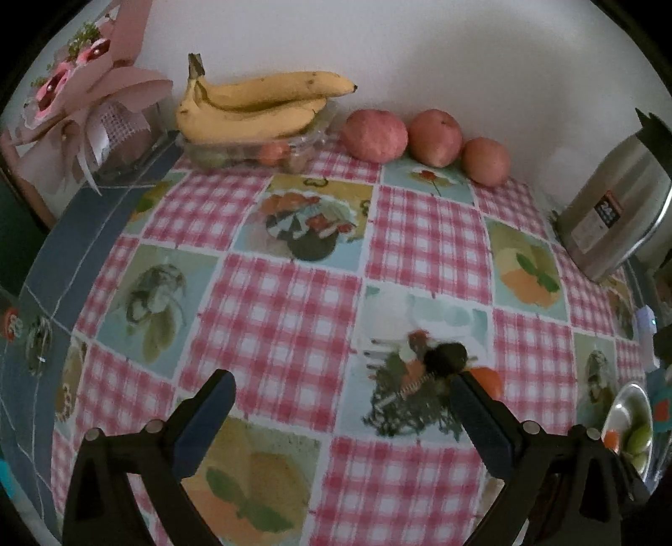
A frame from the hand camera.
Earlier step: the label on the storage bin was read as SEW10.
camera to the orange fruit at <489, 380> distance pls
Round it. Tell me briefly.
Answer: In camera coordinates, the orange fruit at <489, 380> has a depth of 15 centimetres.
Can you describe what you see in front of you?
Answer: Your black gripper fingers are over a table with a red-and-white checked, food-printed cloth, with bananas, round reddish fruits, a wrapped bouquet and a metal flask around its far side.
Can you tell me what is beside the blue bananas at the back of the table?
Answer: The bananas are yellow, not blue, and round reddish fruits sit beside them.
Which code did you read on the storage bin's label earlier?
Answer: The storage bin's label read SEW10.
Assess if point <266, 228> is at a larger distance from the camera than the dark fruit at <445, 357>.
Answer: yes
